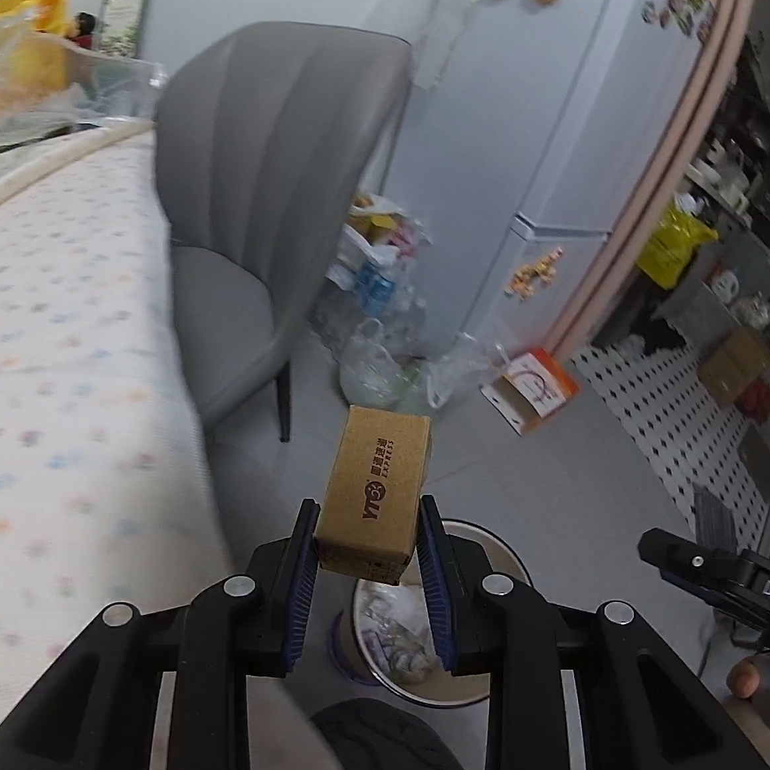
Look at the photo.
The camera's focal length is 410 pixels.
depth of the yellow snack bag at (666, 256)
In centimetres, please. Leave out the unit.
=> 97.9
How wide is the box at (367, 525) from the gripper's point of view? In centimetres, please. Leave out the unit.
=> 2.5
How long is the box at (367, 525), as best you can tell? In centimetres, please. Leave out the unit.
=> 5.0
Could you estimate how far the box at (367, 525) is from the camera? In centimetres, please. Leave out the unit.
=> 10.2
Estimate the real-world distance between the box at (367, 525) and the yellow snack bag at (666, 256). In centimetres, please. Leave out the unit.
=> 139.9
